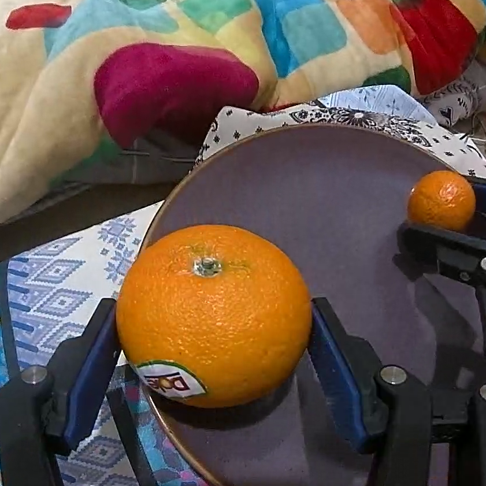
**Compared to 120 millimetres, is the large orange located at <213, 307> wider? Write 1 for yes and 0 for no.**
0

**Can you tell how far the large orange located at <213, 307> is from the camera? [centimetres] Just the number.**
9.0

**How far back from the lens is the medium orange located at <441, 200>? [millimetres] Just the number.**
137

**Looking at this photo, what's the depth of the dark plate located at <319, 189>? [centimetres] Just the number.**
18.0

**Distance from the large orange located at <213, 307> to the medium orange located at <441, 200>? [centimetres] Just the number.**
11.6

